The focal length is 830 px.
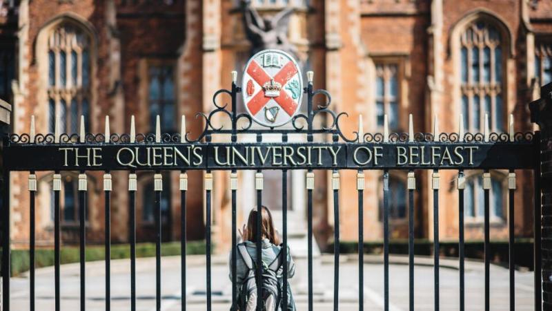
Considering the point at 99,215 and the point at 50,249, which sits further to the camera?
the point at 99,215

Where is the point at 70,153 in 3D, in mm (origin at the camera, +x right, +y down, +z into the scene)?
(-1704, -14, 6848)

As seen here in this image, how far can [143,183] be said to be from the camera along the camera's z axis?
28328 mm

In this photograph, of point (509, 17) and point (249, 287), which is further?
point (509, 17)

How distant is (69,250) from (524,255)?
469 inches

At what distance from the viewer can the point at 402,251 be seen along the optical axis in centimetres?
2480

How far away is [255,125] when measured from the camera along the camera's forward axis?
22.1 meters

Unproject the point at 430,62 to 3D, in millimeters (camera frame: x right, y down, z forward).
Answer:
(5162, -3092, 27578)

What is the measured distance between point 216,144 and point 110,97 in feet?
71.6

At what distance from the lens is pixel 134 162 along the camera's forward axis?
22.4 feet

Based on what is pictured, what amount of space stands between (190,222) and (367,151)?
20928mm

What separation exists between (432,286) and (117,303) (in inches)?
256

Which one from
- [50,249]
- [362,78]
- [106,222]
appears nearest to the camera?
[106,222]

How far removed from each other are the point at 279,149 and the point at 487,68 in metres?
22.5

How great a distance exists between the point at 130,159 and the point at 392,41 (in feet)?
72.4

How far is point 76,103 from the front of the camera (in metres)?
28.1

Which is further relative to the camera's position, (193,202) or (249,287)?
(193,202)

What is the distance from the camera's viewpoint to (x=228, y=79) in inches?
1046

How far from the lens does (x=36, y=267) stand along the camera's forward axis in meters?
21.1

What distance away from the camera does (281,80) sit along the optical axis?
688 cm

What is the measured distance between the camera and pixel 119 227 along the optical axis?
27.6 m

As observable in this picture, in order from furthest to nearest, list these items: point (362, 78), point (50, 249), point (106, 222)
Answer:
1. point (362, 78)
2. point (50, 249)
3. point (106, 222)

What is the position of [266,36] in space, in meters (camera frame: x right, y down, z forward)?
(-0.26, -3.29, 23.03)
